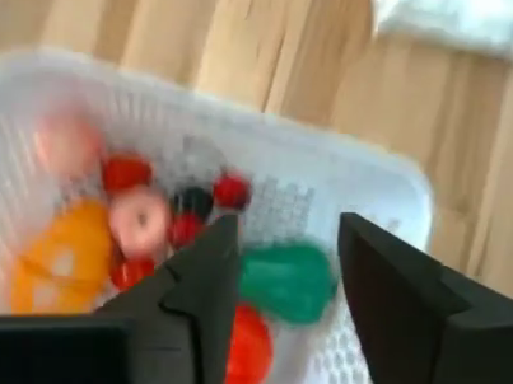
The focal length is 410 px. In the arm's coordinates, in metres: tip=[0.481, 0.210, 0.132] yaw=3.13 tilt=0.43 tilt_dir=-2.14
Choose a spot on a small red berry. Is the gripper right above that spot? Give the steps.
Small red berry: pixel (232, 186)
Spot straight below the gripper: (226, 199)
Error right in the image ~ 0.004 m
Error up in the image ~ 0.008 m
Image right, in the arm's axes = (cos(yaw), sin(yaw)) = (cos(3.13), sin(3.13)) = (-1.000, 0.012)
Image up, in the arm's axes = (-sin(yaw), cos(yaw)) = (-0.012, -1.000)
Move = error right * image right + error up * image up = 0.004 * (-1.000, 0.012) + 0.008 * (-0.012, -1.000) = (-0.004, -0.008) m
Goal = tip + move = (0.481, 0.210) + (-0.004, -0.008) = (0.477, 0.202) m
Distance to move = sqrt((-0.004)**2 + (-0.008)**2) = 0.009 m
Lined up (within 0.02 m)? 0.009 < 0.02, so yes
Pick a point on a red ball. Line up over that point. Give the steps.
Red ball: pixel (189, 223)
Spot straight below the gripper: (226, 199)
Error right in the image ~ -0.021 m
Error up in the image ~ -0.011 m
Image right, in the arm's axes = (cos(yaw), sin(yaw)) = (cos(3.13), sin(3.13)) = (-1.000, 0.012)
Image up, in the arm's axes = (-sin(yaw), cos(yaw)) = (-0.012, -1.000)
Move = error right * image right + error up * image up = -0.021 * (-1.000, 0.012) + (-0.011) * (-0.012, -1.000) = (0.021, 0.011) m
Goal = tip + move = (0.481, 0.210) + (0.021, 0.011) = (0.502, 0.221) m
Distance to move = sqrt(0.021**2 + 0.011**2) = 0.024 m
Lined up before the move (within 0.02 m)? 0.024 >= 0.02, so no
